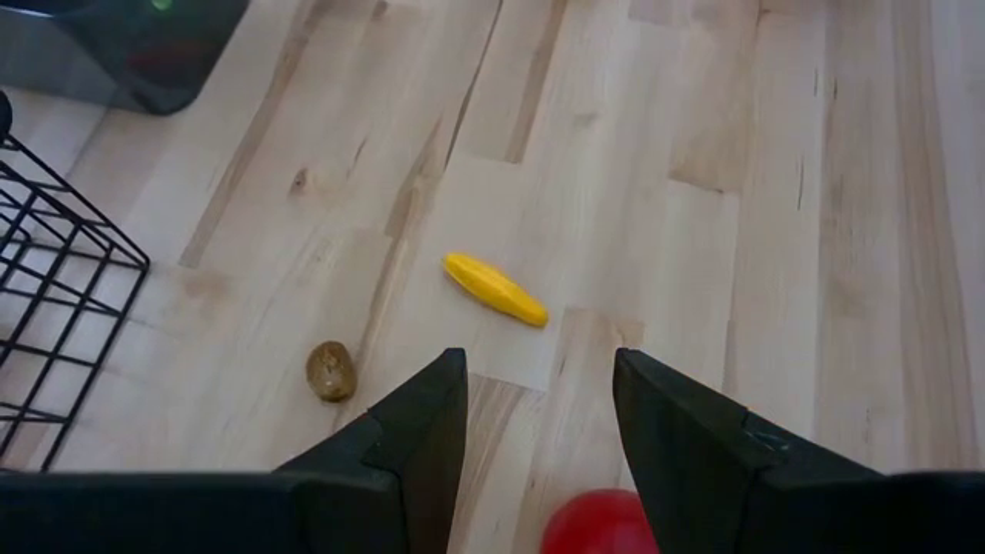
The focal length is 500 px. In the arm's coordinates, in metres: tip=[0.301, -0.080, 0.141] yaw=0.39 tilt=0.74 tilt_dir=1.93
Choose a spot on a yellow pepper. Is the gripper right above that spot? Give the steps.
Yellow pepper: pixel (473, 274)
Where the gripper would land: (511, 434)
Error right in the picture: about -0.020 m
Error up in the picture: about 0.080 m
Picture right, in the arm's axes = (cos(yaw), sin(yaw)) = (cos(0.39), sin(0.39)) = (0.925, 0.380)
Picture up, in the arm's axes = (-sin(yaw), cos(yaw)) = (-0.380, 0.925)
Move = error right * picture right + error up * picture up = -0.020 * (0.925, 0.380) + 0.080 * (-0.380, 0.925) = (-0.049, 0.066) m
Target = tip + move = (0.301, -0.080) + (-0.049, 0.066) = (0.252, -0.014) m
Length of the move = sqrt((-0.049)^2 + 0.066^2) = 0.082 m
Lined up (within 0.02 m)? 0.082 >= 0.02, so no
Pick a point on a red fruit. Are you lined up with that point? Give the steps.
Red fruit: pixel (596, 525)
Where the gripper would land: (511, 434)
Error right in the picture: about 0.031 m
Error up in the picture: about -0.038 m
Picture right, in the arm's axes = (cos(yaw), sin(yaw)) = (cos(0.39), sin(0.39)) = (0.925, 0.380)
Picture up, in the arm's axes = (-sin(yaw), cos(yaw)) = (-0.380, 0.925)
Move = error right * picture right + error up * picture up = 0.031 * (0.925, 0.380) + (-0.038) * (-0.380, 0.925) = (0.043, -0.023) m
Target = tip + move = (0.301, -0.080) + (0.043, -0.023) = (0.344, -0.103) m
Length of the move = sqrt(0.043^2 + (-0.023)^2) = 0.049 m
Lined up (within 0.02 m)? 0.049 >= 0.02, so no
